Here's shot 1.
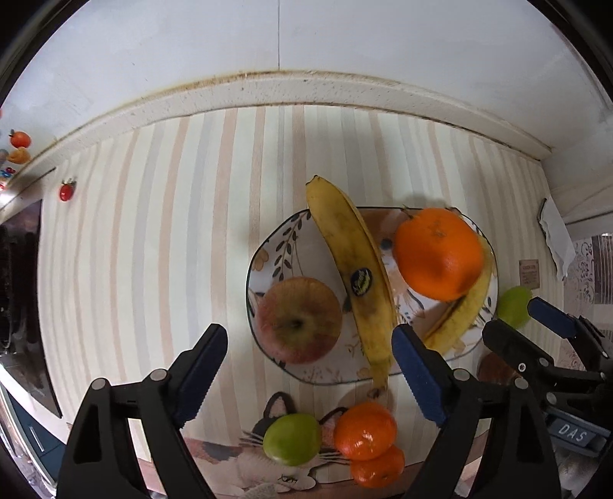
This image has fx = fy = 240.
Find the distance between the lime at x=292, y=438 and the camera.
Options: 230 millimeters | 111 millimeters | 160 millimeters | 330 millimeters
160 millimeters

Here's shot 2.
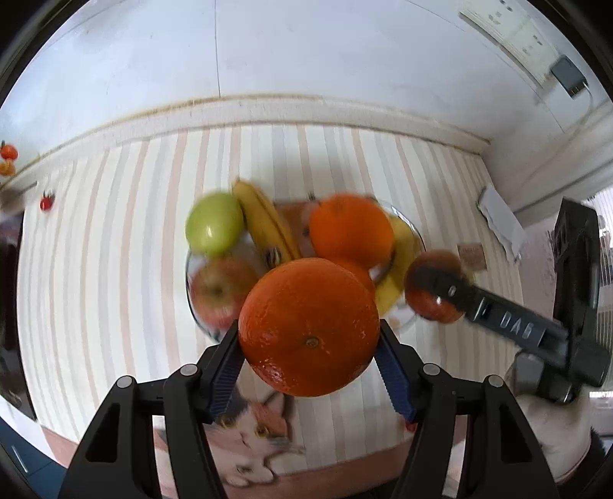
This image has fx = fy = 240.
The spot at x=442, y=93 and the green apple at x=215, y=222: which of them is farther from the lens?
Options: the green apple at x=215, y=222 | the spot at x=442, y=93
the spot at x=442, y=93

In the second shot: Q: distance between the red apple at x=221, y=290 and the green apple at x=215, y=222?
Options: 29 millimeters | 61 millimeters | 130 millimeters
61 millimeters

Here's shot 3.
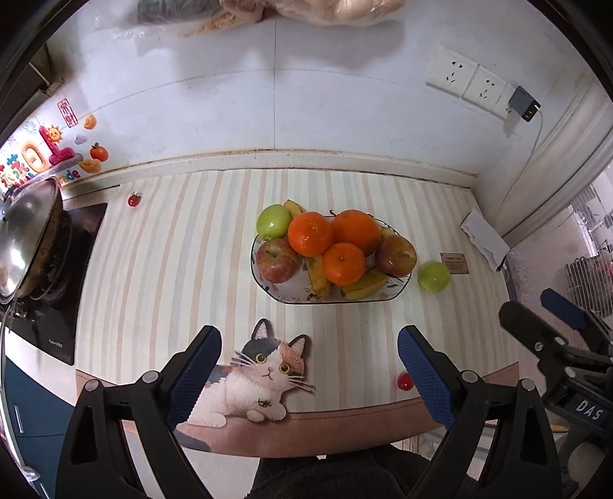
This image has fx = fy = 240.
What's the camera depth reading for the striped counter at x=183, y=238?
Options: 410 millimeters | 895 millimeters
410 millimeters

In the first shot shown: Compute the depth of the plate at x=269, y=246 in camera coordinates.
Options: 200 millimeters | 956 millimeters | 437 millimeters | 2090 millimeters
200 millimeters

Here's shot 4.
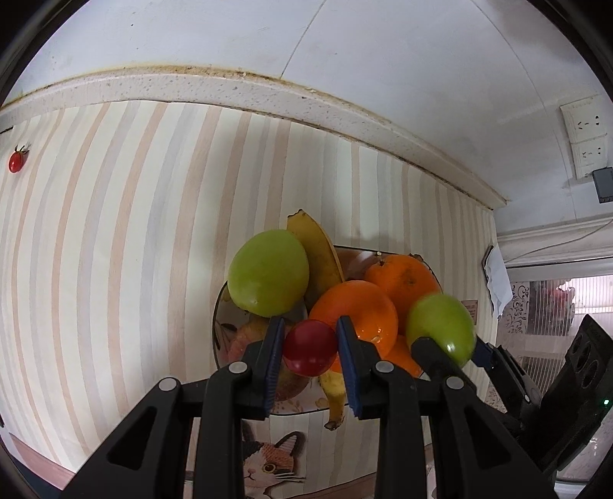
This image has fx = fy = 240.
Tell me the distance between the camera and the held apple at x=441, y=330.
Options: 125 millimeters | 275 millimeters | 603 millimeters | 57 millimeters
125 millimeters

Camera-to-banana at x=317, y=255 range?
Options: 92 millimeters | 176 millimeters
176 millimeters

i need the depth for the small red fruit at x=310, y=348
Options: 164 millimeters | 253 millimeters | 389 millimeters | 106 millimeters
106 millimeters

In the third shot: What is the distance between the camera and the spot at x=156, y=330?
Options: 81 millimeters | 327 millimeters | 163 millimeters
327 millimeters

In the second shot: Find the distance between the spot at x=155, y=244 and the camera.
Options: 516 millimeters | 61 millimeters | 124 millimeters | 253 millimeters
253 millimeters

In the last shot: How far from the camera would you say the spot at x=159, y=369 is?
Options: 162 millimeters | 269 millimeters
162 millimeters

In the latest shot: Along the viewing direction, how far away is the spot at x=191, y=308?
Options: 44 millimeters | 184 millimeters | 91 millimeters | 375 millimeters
184 millimeters

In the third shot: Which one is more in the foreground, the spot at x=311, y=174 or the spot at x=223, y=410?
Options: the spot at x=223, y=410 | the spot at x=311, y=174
the spot at x=223, y=410

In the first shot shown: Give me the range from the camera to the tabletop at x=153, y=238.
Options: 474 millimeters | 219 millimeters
219 millimeters

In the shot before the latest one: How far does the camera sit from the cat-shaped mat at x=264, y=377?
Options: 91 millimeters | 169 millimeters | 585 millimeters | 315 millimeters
315 millimeters

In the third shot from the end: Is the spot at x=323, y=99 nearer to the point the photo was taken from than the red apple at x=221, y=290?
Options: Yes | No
No

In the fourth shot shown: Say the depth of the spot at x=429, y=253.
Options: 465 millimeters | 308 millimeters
308 millimeters

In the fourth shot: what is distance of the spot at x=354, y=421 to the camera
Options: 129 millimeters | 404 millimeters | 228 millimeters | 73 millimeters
228 millimeters

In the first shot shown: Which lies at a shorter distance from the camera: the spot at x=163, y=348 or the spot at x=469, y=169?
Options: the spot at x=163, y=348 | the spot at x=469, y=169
the spot at x=163, y=348

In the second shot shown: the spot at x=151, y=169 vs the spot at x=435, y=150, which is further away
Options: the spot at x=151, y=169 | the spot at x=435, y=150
the spot at x=435, y=150

